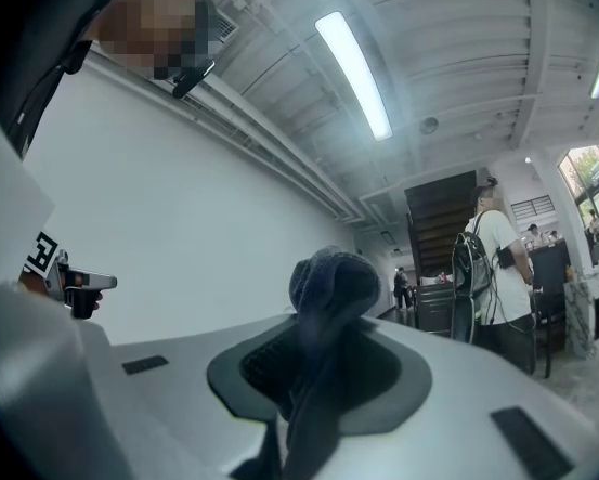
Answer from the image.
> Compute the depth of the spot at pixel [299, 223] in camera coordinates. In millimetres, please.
2151mm
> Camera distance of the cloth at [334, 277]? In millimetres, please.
96mm
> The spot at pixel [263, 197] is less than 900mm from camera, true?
No
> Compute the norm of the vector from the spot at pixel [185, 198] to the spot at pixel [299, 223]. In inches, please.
52.9in
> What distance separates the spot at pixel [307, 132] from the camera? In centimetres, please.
169.0cm
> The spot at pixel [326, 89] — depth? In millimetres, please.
1183mm
